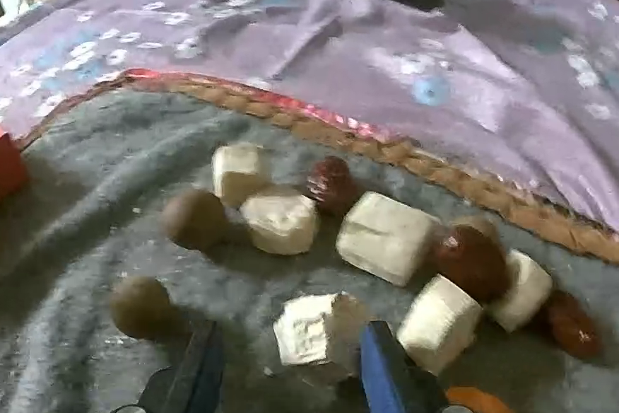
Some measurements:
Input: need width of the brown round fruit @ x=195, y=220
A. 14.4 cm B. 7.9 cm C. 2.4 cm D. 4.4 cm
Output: C
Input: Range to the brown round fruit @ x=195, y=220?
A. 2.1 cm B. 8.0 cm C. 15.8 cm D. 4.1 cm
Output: C
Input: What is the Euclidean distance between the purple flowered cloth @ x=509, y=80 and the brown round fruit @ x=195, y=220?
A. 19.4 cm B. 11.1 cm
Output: A
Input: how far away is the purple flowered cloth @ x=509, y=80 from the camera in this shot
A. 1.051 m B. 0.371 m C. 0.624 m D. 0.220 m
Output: D
